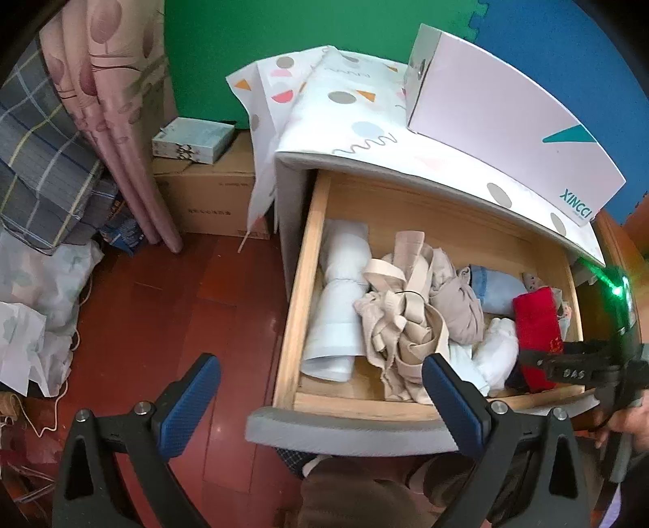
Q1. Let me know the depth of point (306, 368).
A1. about 8.4 inches

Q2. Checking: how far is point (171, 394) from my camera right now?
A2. about 2.7 inches

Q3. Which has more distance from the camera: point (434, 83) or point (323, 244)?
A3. point (323, 244)

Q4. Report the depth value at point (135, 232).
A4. about 22.5 inches

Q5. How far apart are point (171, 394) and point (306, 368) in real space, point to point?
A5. about 6.0 inches

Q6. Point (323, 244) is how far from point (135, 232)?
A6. about 24.7 inches

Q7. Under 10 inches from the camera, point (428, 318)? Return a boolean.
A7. true

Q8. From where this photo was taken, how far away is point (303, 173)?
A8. about 8.3 inches

